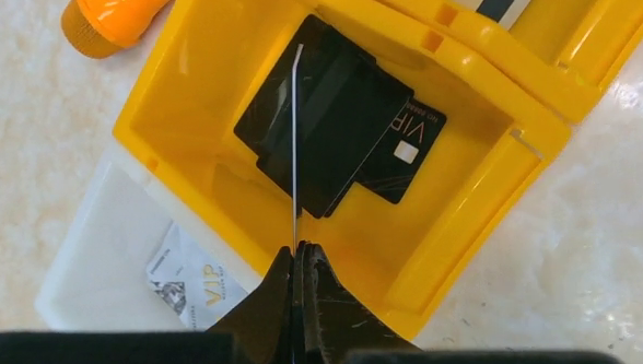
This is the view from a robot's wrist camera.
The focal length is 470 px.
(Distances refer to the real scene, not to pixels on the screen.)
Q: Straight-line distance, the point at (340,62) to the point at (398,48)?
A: Approx. 80 mm.
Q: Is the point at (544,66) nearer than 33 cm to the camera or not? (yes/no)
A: Yes.
